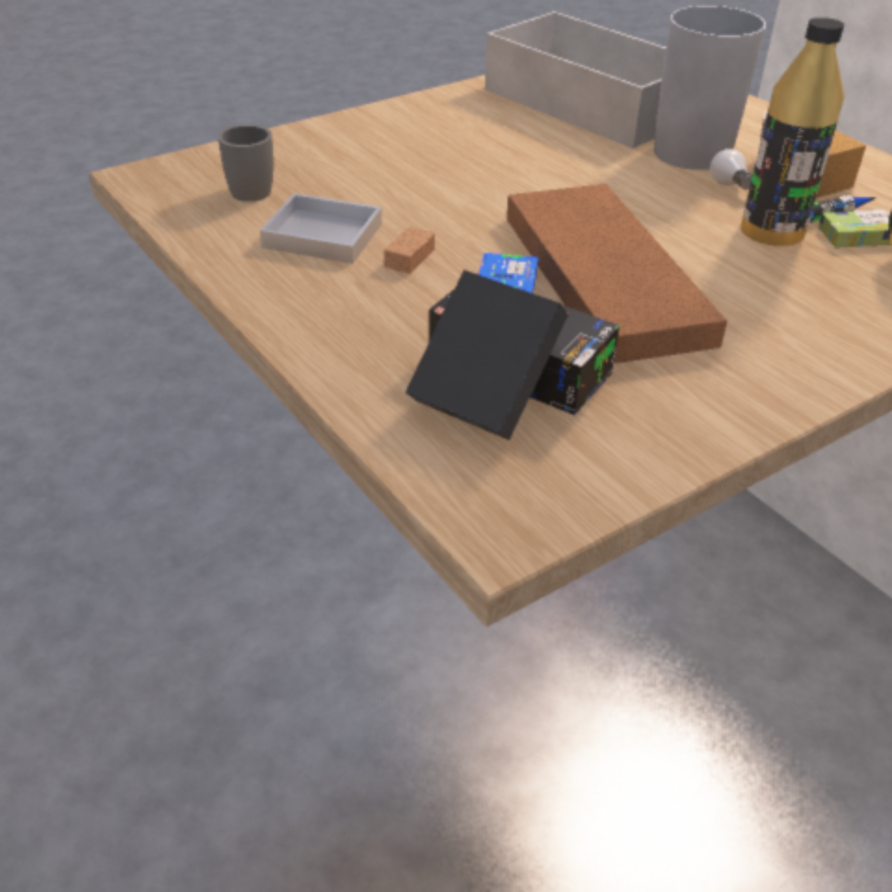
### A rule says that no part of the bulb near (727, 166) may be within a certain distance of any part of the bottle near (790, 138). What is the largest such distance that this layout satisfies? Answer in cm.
3.5 centimetres

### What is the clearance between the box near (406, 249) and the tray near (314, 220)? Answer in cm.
3.0 centimetres

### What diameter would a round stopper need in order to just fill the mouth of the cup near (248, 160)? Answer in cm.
4.6 centimetres

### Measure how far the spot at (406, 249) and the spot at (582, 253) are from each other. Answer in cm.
16.1 centimetres

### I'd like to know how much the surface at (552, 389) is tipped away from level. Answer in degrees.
90 degrees

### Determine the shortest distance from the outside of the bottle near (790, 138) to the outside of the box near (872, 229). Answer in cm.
1.6 centimetres

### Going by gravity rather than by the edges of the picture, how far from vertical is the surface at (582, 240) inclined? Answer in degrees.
90 degrees

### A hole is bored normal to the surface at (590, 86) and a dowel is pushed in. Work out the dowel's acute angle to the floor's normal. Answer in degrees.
90 degrees

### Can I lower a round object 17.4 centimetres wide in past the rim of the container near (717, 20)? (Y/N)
N

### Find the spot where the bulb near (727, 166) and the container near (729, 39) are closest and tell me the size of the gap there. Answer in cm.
1.5 centimetres

